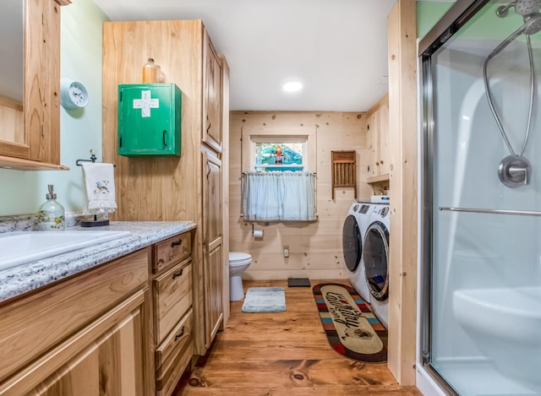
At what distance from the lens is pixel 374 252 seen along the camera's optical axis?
208 cm

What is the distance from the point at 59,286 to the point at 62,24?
144cm

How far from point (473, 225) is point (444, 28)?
1.04 metres

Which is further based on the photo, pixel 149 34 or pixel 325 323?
pixel 325 323

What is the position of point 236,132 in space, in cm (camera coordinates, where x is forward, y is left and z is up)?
(320, 45, 86)

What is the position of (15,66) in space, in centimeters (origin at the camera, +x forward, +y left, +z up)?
(92, 96, 50)

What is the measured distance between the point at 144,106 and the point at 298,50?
125 centimetres

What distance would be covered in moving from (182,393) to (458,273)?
1.68 metres

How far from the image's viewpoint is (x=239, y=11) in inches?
60.8

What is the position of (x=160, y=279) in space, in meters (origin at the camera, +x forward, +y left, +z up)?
(1.11, 0.50, -0.37)

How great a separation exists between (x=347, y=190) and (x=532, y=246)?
201 cm

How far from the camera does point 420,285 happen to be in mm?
1409

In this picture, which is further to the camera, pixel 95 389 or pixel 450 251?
pixel 450 251

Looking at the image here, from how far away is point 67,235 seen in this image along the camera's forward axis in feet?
3.43

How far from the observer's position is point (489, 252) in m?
1.34

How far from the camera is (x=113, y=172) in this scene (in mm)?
1459

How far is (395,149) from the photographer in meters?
1.48

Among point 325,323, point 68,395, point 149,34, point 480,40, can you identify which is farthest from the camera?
point 325,323

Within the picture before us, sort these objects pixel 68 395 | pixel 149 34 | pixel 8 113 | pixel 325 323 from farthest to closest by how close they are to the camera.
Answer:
pixel 325 323 > pixel 149 34 > pixel 8 113 > pixel 68 395

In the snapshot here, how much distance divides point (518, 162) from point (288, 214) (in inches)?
83.8

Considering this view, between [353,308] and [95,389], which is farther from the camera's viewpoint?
[353,308]

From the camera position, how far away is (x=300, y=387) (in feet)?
4.49

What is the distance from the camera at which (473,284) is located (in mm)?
1350
